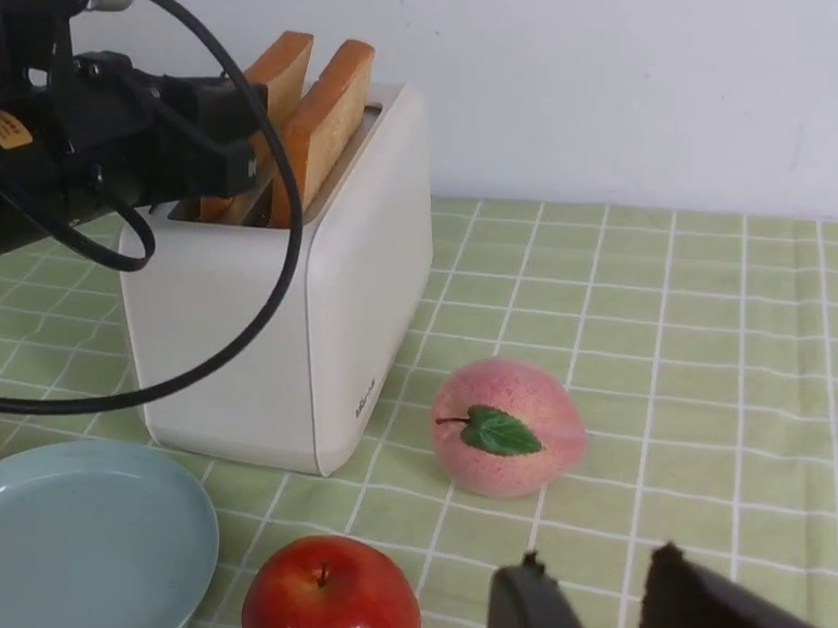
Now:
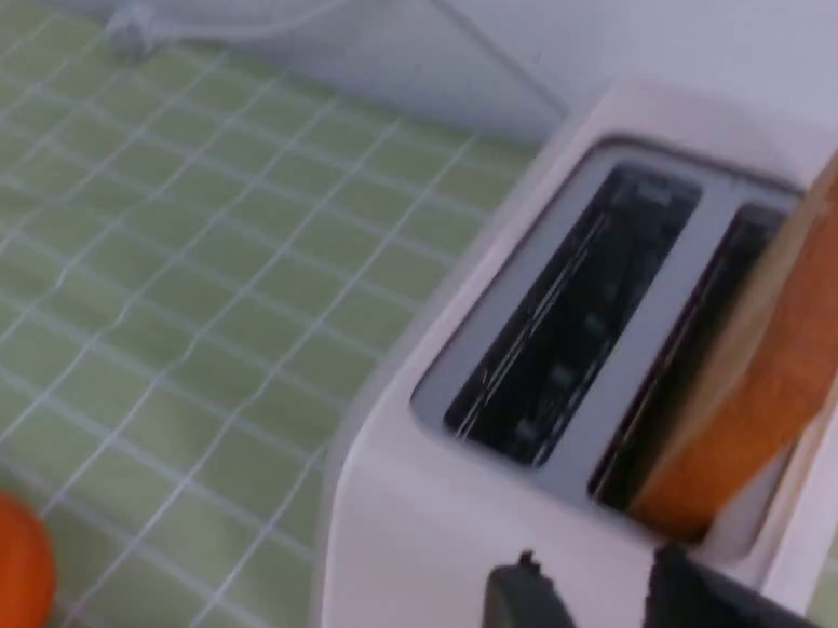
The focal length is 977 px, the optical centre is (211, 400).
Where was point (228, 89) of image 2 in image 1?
hidden
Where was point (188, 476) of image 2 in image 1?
[60, 382]
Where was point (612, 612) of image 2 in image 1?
[265, 265]
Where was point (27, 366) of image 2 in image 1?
out of view
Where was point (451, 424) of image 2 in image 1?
[180, 214]
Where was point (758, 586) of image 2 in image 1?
[327, 235]
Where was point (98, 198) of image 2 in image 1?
out of view
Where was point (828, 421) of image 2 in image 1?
[359, 171]
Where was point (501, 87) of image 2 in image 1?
hidden
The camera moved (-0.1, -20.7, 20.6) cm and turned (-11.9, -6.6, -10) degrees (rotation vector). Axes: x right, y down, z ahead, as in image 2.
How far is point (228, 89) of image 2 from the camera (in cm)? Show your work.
Same point in image 1: hidden, so can't triangulate
Depth by eye ≈ 69.0 cm
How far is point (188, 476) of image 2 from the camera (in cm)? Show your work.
Same point in image 1: (60, 382)
Lens distortion: small
With the camera's turn undone = (60, 382) rotated by (11.9, 6.6, 10) degrees = (194, 161)
Shift in y = 161 − 476 = -315 px
Pixels from centre = 161 − 400 = -239 px
Depth = (focal length × move down − pixels from centre × move ahead) ÷ shift = (977 × (-20.7) − (-239) × 20.6) ÷ (-315) = (-20223.9 − (-4923.4)) ÷ (-315) = -15300.5 ÷ (-315) = 48.6 cm
